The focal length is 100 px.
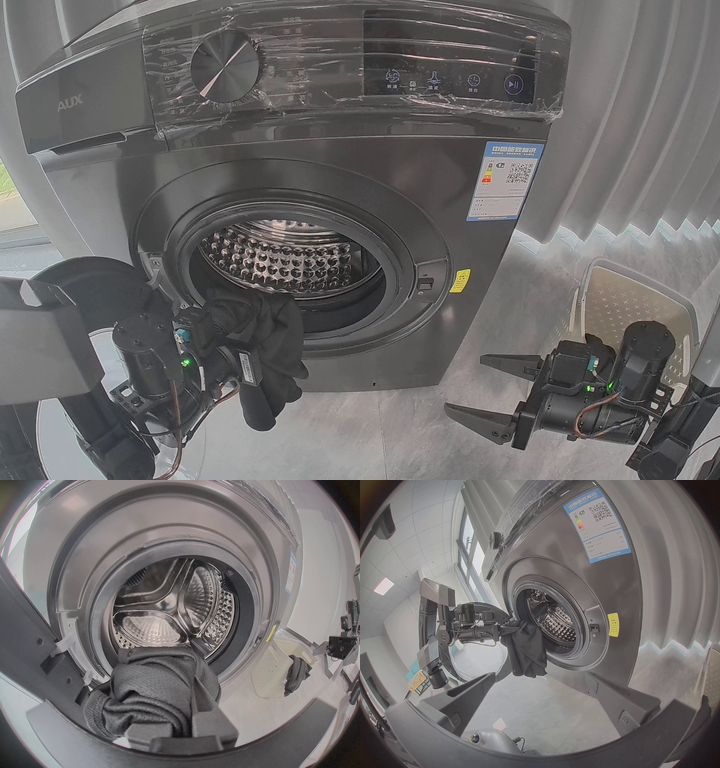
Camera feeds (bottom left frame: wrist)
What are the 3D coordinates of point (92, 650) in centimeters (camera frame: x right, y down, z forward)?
(-13.0, 4.0, 11.2)

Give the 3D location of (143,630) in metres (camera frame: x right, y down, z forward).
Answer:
(-0.167, 0.032, 0.427)

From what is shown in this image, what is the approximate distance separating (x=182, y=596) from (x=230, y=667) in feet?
1.037

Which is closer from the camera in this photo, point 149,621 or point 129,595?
point 129,595

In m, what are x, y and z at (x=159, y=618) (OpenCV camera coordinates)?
(-0.090, -0.026, 0.429)

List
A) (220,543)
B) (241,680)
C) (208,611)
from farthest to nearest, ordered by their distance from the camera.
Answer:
(208,611), (241,680), (220,543)

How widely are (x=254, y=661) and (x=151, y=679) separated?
345mm

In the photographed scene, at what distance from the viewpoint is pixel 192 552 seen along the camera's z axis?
9.0 centimetres

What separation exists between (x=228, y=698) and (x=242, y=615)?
1.789 feet

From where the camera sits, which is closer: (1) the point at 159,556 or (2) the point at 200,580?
(1) the point at 159,556

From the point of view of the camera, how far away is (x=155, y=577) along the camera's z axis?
35.8 centimetres

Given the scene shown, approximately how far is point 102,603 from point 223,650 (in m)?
0.298

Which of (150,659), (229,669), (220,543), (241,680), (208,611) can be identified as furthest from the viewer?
(208,611)

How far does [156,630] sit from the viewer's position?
0.446 meters

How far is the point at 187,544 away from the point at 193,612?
384 millimetres

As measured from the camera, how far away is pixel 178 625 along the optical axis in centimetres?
47.0

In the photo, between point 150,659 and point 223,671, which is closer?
point 150,659

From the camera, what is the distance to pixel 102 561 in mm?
73

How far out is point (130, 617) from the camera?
0.403 meters

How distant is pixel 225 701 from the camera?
1.434 feet

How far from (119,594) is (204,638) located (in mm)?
450

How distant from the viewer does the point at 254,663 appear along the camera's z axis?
0.878 feet

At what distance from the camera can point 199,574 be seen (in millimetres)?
405
